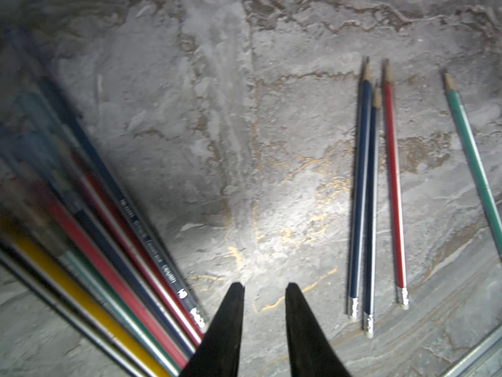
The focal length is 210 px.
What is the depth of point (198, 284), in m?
0.145
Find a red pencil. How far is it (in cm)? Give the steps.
Location: (388, 112)
Endpoints: (385, 60), (404, 308)
Apparent size = sqrt((404 - 385)**2 + (308 - 60)**2) = 249 px
Actual size ~ 18.2 cm
Depth = focal length * actual size / apparent size = 210 * 18.2 / 249 = 15.3 cm
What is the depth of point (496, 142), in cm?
17.9
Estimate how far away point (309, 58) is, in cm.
14.2
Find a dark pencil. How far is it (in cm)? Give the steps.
Location: (361, 174)
Endpoints: (353, 320), (367, 58)
Apparent size = sqrt((367 - 353)**2 + (320 - 58)**2) = 262 px
Actual size ~ 18.9 cm
Depth = focal length * actual size / apparent size = 210 * 18.9 / 262 = 15.1 cm
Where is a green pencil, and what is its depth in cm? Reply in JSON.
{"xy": [468, 143], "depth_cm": 16.8}
